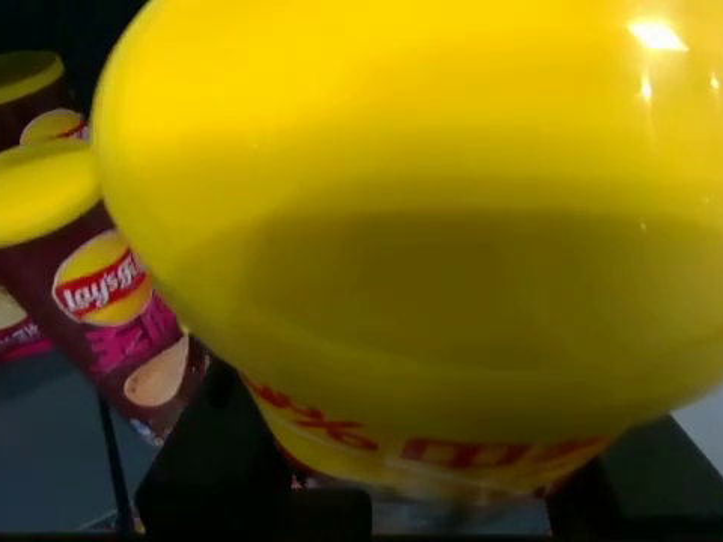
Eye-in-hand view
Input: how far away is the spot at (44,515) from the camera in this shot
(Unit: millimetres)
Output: 286 millimetres.
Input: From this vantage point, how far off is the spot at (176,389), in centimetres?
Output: 24.4 centimetres.
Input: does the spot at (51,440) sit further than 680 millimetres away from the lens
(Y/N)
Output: N.
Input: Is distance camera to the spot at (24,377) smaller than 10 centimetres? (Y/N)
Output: N.
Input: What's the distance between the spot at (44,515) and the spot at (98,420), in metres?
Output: 0.062 metres.
